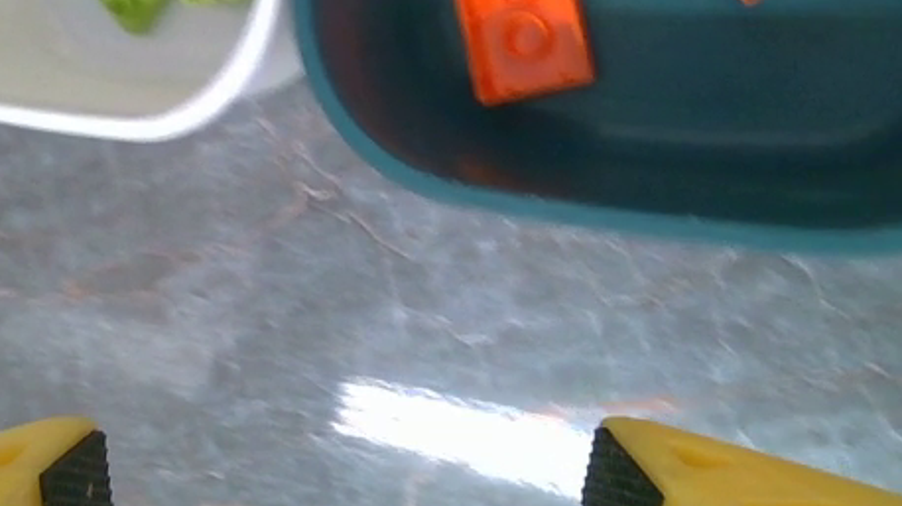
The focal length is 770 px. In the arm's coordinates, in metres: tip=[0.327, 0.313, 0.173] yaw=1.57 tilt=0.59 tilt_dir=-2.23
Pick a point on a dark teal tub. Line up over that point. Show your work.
Dark teal tub: pixel (591, 197)
Spot straight below the gripper: (587, 232)
Gap right in the picture ≈ 0.011 m
Gap up in the picture ≈ 0.020 m
Picture right, in the arm's axes = (cos(yaw), sin(yaw)) = (cos(1.57), sin(1.57)) = (0.001, 1.000)
Picture up, in the arm's axes = (-sin(yaw), cos(yaw)) = (-1.000, 0.001)
Move = gap right × picture right + gap up × picture up = 0.011 × (0.001, 1.000) + 0.020 × (-1.000, 0.001) = (-0.020, 0.011) m
Goal = tip + move = (0.327, 0.313) + (-0.020, 0.011) = (0.307, 0.324) m
Distance to move = √((-0.020)² + 0.011²) = 0.023 m
Lined up before the move (within 0.02 m)? 0.023 ≥ 0.02, so no
